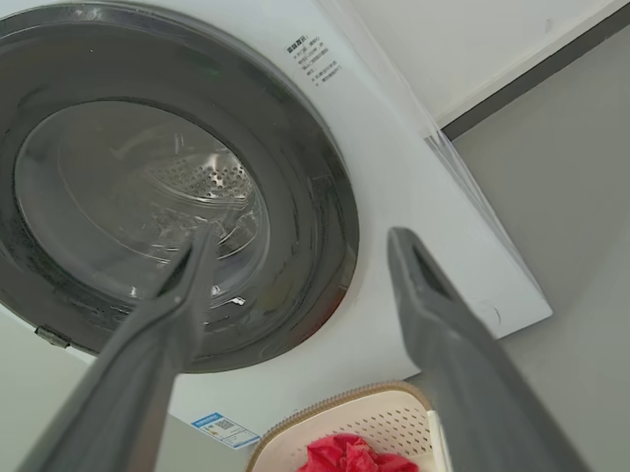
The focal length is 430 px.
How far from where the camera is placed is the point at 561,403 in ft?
1.846

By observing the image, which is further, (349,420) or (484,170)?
(484,170)

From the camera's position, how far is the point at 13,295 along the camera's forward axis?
552 mm

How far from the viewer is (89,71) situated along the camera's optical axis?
37.7cm

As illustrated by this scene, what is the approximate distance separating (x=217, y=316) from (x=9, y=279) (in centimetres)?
27.1

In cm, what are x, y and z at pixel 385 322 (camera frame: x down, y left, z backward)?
(11.8, -9.5, -61.2)

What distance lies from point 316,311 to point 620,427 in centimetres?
36.7

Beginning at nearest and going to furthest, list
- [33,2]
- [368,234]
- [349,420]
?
[33,2], [368,234], [349,420]

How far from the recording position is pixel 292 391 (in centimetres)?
71.4

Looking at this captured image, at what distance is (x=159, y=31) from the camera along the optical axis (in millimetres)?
340

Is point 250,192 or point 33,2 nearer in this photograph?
point 33,2

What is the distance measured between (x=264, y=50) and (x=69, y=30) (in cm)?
16.5

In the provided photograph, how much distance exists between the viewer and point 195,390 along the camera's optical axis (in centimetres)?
71.5

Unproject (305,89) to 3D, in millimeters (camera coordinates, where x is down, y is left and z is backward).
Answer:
(-141, 10, -411)

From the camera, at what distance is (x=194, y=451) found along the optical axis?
98.5cm

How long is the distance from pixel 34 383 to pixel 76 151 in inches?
41.05

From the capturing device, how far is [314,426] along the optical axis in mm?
625

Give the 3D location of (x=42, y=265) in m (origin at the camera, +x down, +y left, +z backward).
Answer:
(0.038, 0.357, -0.554)

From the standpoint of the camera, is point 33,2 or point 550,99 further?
point 550,99

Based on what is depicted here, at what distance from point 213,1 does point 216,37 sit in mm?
42

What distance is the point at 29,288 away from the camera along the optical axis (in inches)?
21.88

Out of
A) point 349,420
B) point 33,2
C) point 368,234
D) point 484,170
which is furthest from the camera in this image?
point 484,170

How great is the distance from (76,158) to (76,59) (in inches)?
6.30
